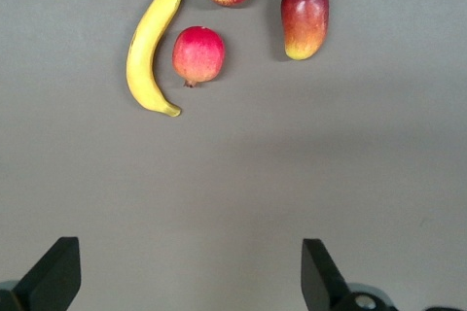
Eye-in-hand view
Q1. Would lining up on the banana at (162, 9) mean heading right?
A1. no

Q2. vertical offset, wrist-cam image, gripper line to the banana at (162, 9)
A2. 18.0 cm up

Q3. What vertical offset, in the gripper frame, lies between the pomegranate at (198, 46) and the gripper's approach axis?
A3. 12.6 cm up

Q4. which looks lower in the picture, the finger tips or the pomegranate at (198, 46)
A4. the finger tips

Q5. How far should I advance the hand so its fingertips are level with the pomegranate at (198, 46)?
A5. approximately 36.1 cm

